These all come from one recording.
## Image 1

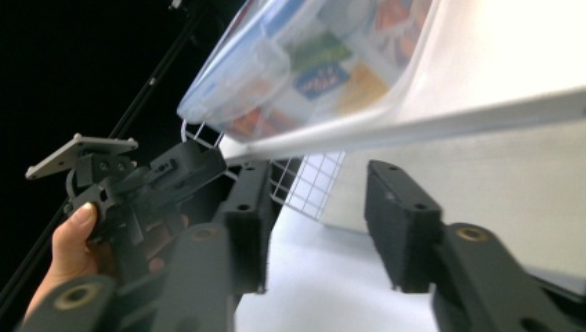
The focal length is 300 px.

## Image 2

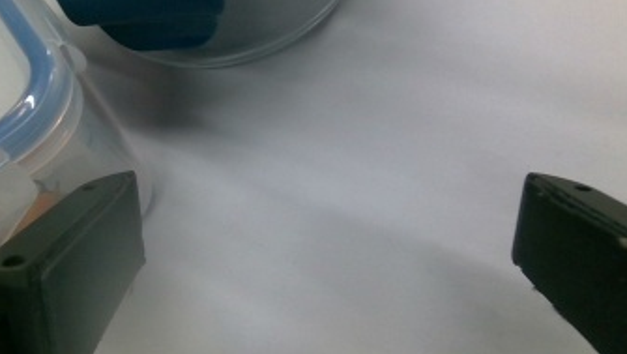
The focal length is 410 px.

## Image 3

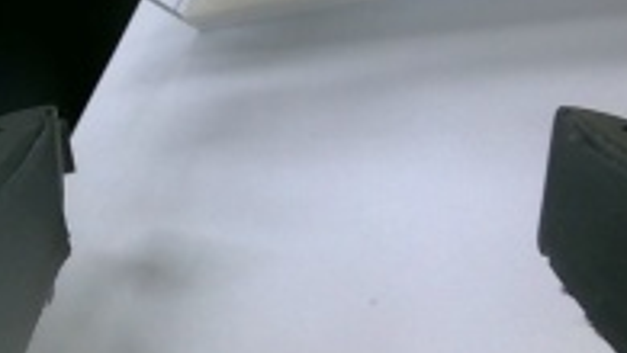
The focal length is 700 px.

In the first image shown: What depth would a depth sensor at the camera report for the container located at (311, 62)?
Around 128 mm.

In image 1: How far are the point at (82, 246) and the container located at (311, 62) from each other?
I get 217 mm.

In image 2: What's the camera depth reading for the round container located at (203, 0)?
109 mm or so.

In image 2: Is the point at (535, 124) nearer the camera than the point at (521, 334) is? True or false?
False

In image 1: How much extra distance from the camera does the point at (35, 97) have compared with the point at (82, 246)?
761 mm farther.

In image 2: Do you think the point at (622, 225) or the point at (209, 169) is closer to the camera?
The point at (622, 225) is the nearer one.

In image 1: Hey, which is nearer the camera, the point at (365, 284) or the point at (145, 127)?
The point at (365, 284) is the nearer one.

